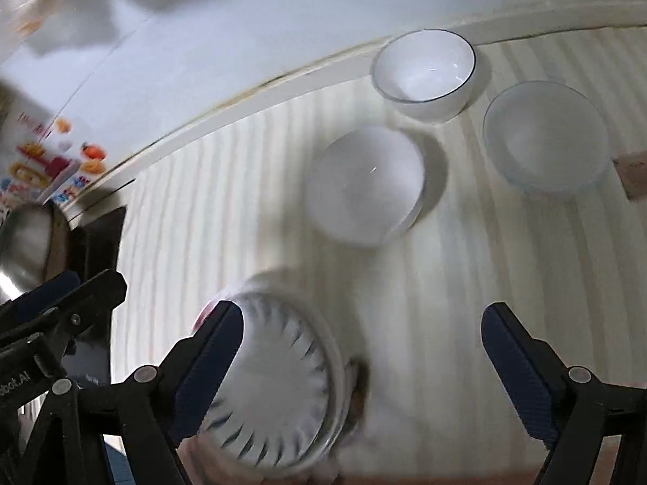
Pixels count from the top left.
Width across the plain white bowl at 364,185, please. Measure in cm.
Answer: around 12.3 centimeters
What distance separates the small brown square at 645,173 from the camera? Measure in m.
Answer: around 0.259 meters
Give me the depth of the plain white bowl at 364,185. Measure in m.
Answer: around 0.368 meters
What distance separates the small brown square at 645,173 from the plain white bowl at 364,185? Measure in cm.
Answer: around 32.3 centimeters
